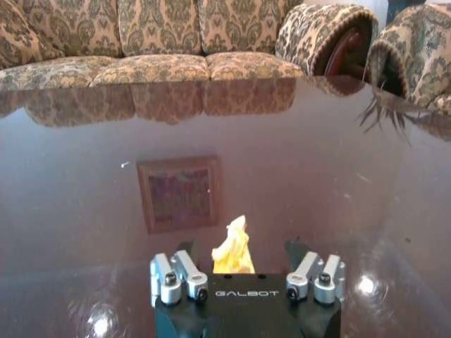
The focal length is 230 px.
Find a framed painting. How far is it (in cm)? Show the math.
Location: (180, 191)
Endpoints: (141, 198), (219, 189)
Apparent span = sqrt((219 - 141)^2 + (198 - 189)^2) = 79 px
True span ≈ 10.8 cm
Distance from the camera = focal length * true span / apparent span = 230 * 10.8 / 79 = 31.4 cm
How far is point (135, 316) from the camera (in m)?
0.191
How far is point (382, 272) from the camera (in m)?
0.221
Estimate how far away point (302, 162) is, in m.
0.383
